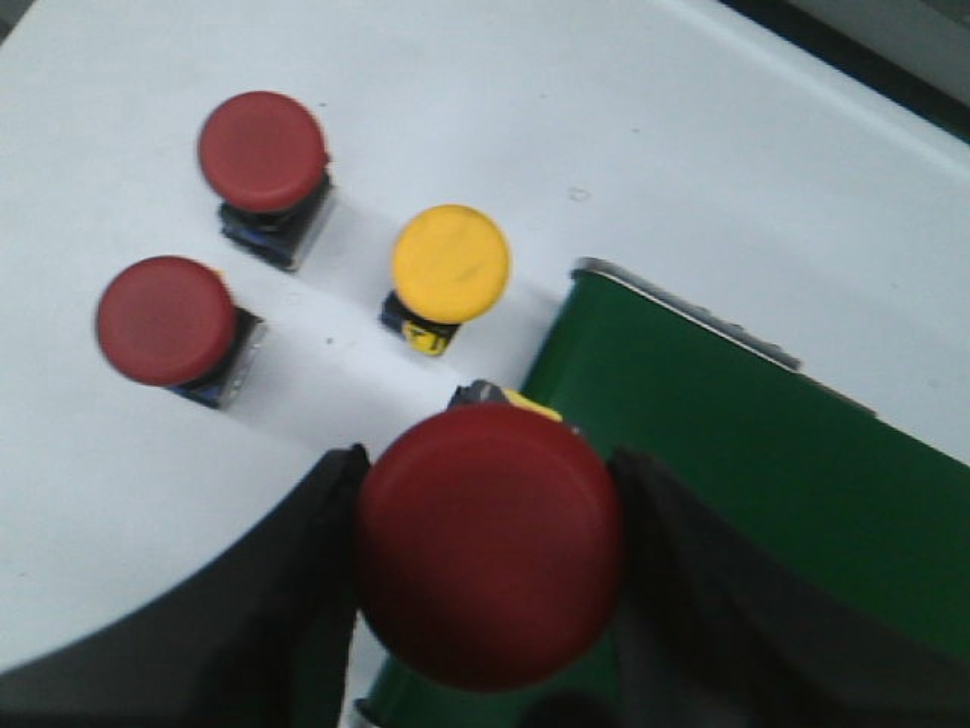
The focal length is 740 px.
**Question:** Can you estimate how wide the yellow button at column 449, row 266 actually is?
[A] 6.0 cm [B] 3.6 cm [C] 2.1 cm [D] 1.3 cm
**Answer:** B

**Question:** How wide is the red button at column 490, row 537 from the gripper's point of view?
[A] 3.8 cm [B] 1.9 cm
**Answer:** A

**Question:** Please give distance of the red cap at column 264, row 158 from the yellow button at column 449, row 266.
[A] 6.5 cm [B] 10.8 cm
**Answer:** A

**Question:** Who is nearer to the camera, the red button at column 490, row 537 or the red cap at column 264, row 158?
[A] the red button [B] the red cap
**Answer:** A

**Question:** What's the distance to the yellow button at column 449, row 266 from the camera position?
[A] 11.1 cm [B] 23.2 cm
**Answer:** B

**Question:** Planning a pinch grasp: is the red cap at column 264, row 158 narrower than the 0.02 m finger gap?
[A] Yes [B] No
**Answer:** B

